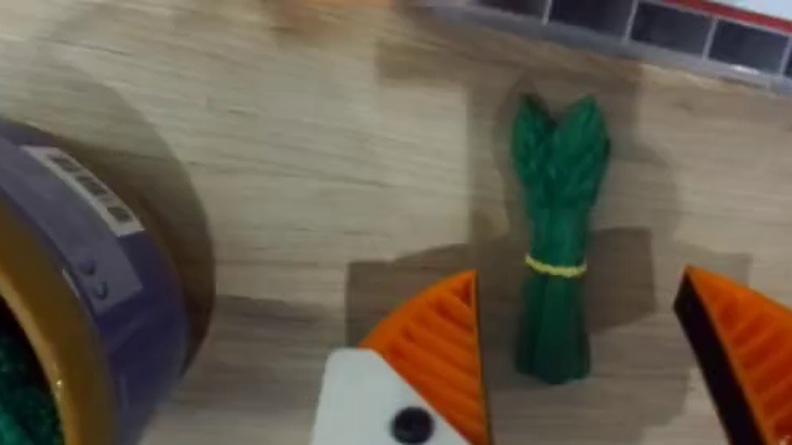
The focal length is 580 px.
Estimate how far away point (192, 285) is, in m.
0.194
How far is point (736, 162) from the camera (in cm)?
19.8
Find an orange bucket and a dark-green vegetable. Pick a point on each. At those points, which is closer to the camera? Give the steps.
Orange bucket: at (80, 272), depth ≈ 12.4 cm
Dark-green vegetable: at (557, 258), depth ≈ 18.7 cm
Comparison: 12.4 < 18.7
Closer: orange bucket
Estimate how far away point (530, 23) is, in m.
0.163
